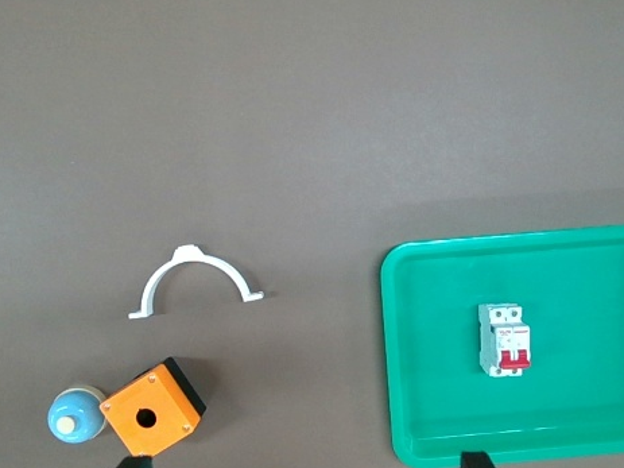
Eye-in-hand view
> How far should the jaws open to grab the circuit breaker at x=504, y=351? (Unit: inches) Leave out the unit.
2.1
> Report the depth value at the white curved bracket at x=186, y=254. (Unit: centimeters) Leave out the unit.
57.7
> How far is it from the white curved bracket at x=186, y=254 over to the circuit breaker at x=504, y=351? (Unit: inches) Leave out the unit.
14.1
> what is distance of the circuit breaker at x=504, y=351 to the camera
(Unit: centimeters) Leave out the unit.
54.0
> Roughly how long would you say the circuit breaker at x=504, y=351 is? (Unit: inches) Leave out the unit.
3.0
